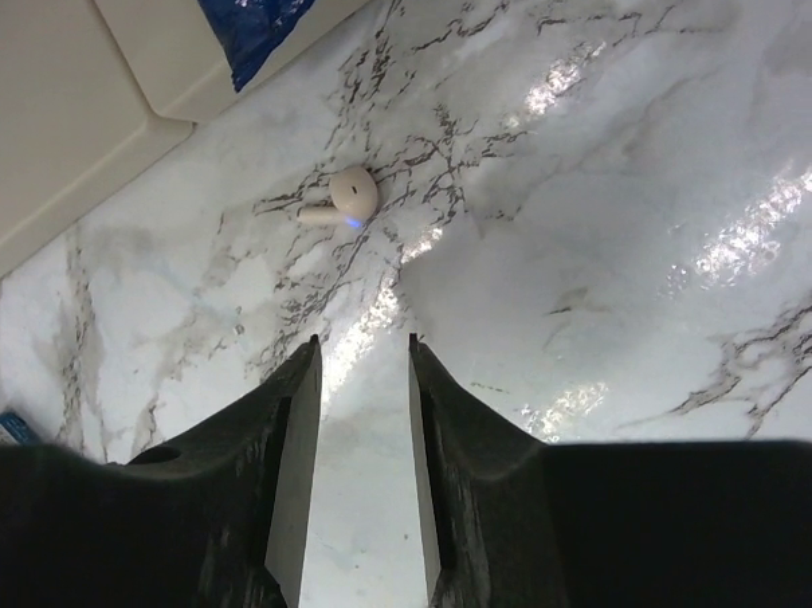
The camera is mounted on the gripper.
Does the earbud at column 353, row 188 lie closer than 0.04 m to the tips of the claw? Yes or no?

No

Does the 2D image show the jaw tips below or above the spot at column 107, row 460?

Above

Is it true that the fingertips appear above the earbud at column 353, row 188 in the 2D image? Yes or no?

No

